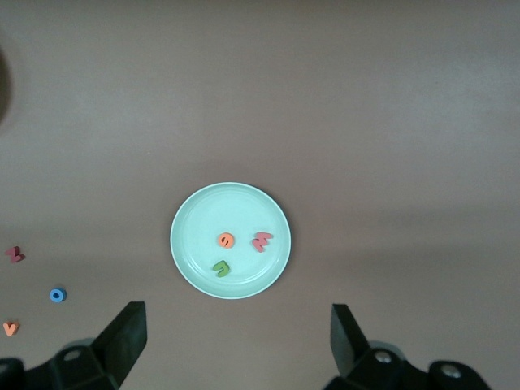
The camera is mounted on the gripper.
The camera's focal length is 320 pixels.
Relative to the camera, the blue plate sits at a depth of 0.52 metres.
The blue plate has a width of 0.20 metres.
